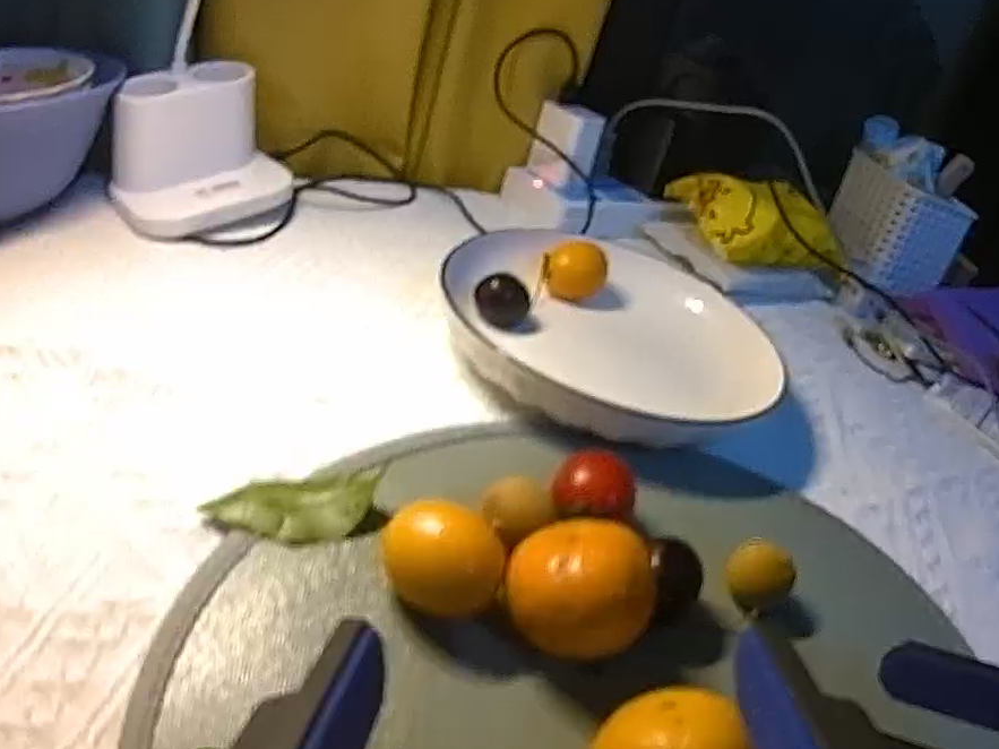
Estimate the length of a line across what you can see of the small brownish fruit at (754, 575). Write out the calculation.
Physical size ≈ 2.6 cm
Opposite edges: (727, 592), (790, 554)
Size in pixels = √((790 − 727)² + (592 − 554)²) = 74 px
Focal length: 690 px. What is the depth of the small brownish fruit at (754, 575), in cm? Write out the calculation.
Distance = focal length × physical size / size in pixels = 690 × 2.6 / 74 = 24.2 cm
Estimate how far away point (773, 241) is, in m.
0.455
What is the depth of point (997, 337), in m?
0.492
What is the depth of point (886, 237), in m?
0.513
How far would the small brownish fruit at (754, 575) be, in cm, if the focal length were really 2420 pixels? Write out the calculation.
Distance = focal length × physical size / size in pixels = 2420 × 2.6 / 74 = 85.0 cm
